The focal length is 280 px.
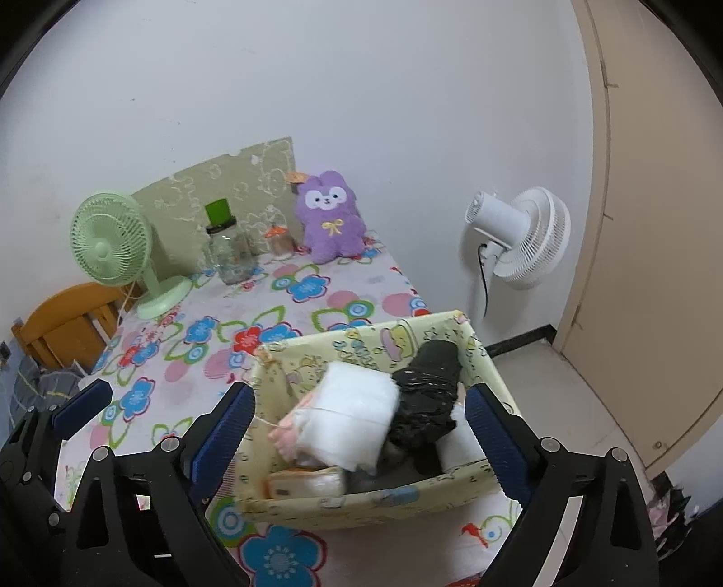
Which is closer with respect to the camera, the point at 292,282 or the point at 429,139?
the point at 292,282

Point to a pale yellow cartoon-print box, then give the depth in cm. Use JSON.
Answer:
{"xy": [362, 499], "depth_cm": 12.9}

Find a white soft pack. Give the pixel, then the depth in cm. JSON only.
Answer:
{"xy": [353, 407], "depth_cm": 20.3}

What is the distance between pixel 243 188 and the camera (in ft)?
1.954

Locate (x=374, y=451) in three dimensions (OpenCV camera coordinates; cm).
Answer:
(1.1, 10.1, 18.1)

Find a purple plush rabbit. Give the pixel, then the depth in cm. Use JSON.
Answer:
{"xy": [332, 217], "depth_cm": 56.2}

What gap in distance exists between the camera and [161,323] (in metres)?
0.500

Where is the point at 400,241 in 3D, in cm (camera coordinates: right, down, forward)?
(11.6, -19.1, 76.4)

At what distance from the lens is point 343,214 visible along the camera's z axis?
0.569m

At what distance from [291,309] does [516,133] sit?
2.643 feet

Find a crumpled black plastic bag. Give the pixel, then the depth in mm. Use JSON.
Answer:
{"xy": [425, 398], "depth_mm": 195}

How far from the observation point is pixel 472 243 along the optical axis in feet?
2.661

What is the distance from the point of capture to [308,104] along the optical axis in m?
0.512

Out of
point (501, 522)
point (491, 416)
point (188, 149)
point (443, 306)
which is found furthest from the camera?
point (443, 306)

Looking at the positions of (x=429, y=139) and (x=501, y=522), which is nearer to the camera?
(x=501, y=522)

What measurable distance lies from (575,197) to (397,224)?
0.753 meters

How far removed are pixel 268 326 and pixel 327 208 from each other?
0.284 metres

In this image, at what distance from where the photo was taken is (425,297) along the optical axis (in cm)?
89.1

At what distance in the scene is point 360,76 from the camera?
1.603 ft

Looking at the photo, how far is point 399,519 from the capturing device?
18.7cm

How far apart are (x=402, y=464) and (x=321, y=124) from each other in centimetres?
67.3
